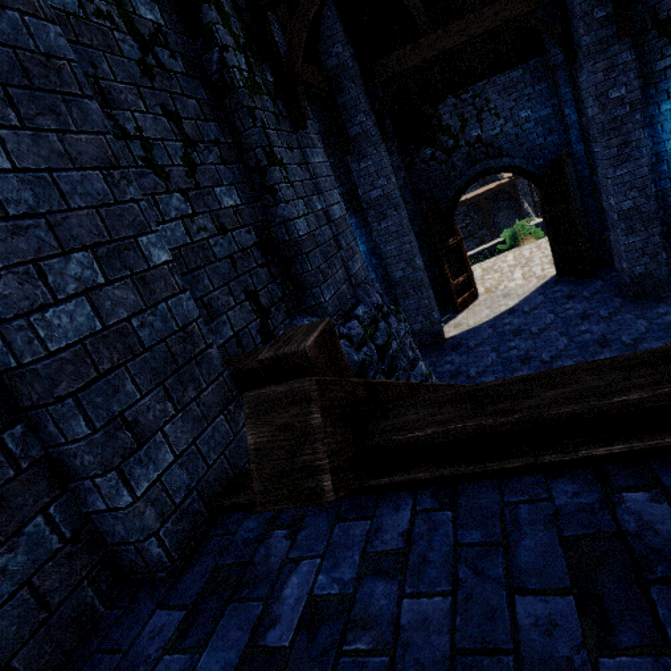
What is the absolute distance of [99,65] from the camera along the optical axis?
2.80 meters

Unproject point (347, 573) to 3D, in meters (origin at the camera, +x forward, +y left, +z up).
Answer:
(1.70, -0.05, -0.93)

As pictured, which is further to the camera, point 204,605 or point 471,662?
point 204,605

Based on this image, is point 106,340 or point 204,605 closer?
point 204,605

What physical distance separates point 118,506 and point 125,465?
18 cm

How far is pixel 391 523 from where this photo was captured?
72.7 inches

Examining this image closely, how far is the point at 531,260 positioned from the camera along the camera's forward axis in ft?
50.0

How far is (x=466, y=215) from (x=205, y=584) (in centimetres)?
3512

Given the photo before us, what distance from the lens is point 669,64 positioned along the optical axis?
25.5 ft

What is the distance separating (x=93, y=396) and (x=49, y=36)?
1.82 metres

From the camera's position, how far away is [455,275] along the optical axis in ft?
41.8

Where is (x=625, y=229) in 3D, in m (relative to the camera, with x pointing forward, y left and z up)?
(8.84, -6.37, 2.34)

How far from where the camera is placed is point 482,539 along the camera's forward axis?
1.59 m

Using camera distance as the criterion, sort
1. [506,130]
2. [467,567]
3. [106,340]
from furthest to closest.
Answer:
[506,130]
[106,340]
[467,567]

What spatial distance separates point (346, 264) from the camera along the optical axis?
5.49 metres

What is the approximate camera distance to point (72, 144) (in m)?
2.12

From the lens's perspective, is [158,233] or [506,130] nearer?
[158,233]

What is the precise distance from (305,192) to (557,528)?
413 cm

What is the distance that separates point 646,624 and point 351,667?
2.83 feet

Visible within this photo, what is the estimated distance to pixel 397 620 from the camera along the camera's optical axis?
1442 mm

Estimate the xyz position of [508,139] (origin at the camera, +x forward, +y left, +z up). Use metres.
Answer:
(11.59, -4.97, 5.62)

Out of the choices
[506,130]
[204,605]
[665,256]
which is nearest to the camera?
[204,605]

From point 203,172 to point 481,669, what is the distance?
3.63 metres
